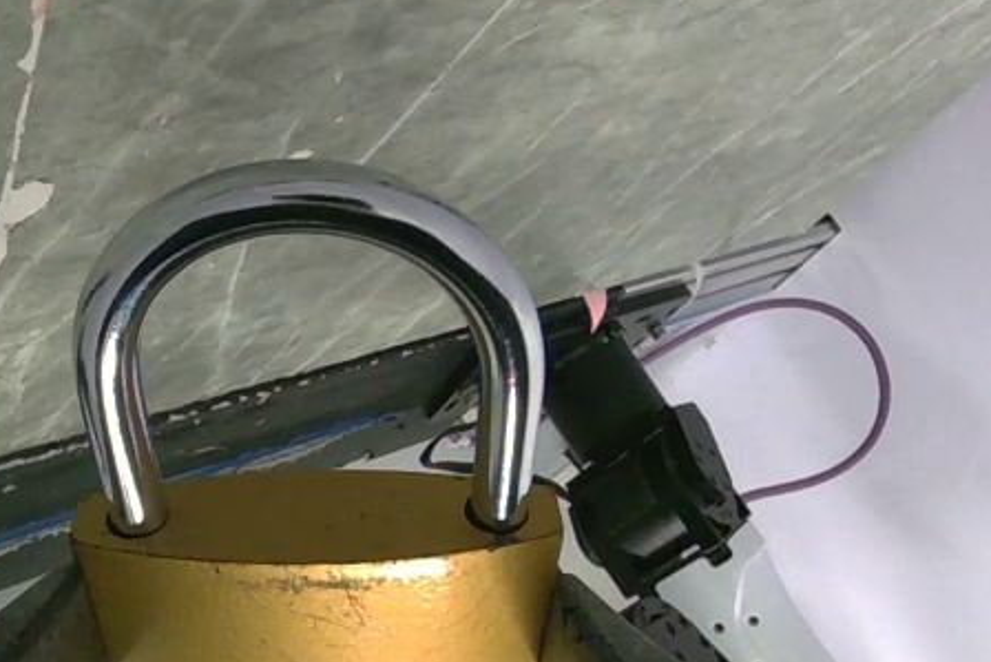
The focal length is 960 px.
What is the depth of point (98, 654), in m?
0.128
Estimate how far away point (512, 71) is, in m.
0.290
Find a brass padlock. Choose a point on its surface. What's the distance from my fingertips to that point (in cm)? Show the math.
Where the fingertips would meet: at (336, 585), depth ≈ 14.9 cm
Brass padlock: at (321, 598), depth ≈ 11.9 cm
Ahead = object depth - fingertip depth = 11.9 - 14.9 = -3.0 cm
Right of the fingertips ≈ -0.1 cm
Down from the fingertips ≈ -0.2 cm
Distance = sqrt(ahead^2 + right^2 + down^2) = sqrt((-3.0)^2 + (-0.1)^2 + (-0.2)^2) = 3.0 cm
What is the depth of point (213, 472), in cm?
45.1
